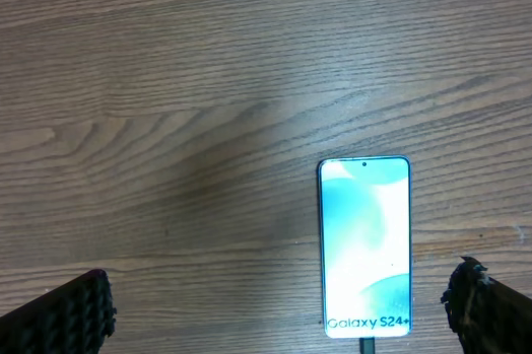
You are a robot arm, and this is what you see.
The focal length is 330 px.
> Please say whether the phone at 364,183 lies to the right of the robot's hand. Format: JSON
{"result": true}
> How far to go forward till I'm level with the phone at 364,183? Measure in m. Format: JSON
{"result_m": 0.17}
